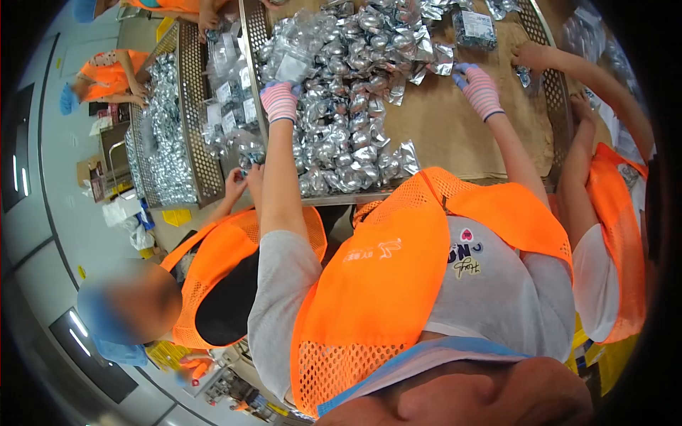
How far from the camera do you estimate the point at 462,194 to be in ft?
1.00

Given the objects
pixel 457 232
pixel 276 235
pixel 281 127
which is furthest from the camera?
pixel 281 127

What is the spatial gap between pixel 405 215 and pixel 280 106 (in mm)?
338

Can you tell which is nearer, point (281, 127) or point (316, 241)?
point (281, 127)

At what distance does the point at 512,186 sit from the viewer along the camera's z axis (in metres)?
0.26

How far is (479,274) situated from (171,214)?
292.9 centimetres

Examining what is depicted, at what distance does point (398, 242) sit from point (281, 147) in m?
0.28

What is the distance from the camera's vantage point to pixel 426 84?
450 mm

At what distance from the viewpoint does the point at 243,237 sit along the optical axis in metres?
0.56

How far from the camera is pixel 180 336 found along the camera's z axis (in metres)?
0.38

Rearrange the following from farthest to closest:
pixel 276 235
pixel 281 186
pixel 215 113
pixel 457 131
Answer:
pixel 215 113 > pixel 457 131 > pixel 281 186 > pixel 276 235

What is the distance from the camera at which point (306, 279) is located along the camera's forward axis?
27.7 cm

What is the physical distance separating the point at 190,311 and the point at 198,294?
0.05 m

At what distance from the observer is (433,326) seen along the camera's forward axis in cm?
16.3

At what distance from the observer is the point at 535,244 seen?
19.9 cm

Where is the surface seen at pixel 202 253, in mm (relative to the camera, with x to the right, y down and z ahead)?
(-344, 120, 517)

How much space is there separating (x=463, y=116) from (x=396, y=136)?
0.644 ft

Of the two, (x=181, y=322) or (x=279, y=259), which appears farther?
(x=181, y=322)

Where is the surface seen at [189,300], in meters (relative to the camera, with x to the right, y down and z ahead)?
(-0.331, 0.216, 0.409)

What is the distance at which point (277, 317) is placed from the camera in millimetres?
223

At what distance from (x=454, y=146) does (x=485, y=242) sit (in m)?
0.36

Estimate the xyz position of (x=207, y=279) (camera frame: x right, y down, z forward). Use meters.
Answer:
(-0.290, 0.168, 0.447)
